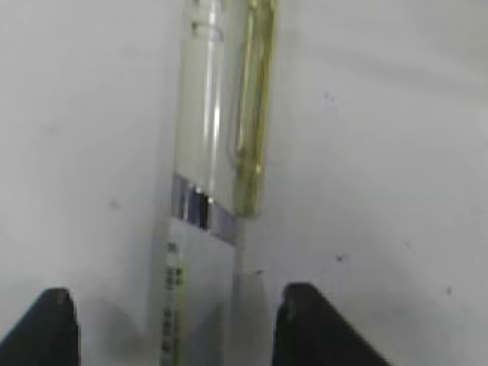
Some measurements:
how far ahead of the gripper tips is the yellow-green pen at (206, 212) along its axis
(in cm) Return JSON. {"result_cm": 0.7}
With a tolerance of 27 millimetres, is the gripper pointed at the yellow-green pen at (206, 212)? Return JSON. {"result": true}
